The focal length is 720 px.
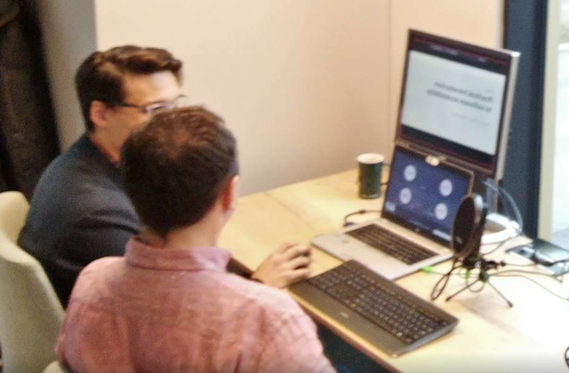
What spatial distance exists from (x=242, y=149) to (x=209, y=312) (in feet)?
4.44

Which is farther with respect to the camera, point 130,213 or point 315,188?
point 315,188

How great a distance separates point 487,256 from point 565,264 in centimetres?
19

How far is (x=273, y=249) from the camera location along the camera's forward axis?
6.35 feet

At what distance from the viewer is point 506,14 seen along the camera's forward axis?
2092mm

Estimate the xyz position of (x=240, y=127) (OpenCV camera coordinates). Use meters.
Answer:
(-0.15, -0.20, 2.41)

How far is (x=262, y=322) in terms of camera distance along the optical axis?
113cm

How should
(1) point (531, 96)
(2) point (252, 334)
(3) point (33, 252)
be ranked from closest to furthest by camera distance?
(2) point (252, 334) < (3) point (33, 252) < (1) point (531, 96)

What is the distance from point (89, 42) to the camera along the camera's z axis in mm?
2150

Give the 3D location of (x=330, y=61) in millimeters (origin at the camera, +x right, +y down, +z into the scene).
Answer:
(163, -436, 2521)

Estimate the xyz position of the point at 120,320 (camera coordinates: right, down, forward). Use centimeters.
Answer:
(-26, 21, 116)

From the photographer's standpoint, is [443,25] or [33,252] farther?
[443,25]

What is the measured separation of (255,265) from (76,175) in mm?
498

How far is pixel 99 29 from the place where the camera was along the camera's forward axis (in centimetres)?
208

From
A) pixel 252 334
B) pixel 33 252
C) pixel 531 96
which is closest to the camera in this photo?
pixel 252 334

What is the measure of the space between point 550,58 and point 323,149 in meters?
0.84

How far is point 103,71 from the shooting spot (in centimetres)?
179

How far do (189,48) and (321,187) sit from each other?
2.02 feet

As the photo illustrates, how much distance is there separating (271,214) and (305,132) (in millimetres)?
494

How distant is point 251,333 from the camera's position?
3.67ft

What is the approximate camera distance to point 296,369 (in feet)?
3.67

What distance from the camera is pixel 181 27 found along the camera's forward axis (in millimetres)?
2186

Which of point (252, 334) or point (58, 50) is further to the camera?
point (58, 50)
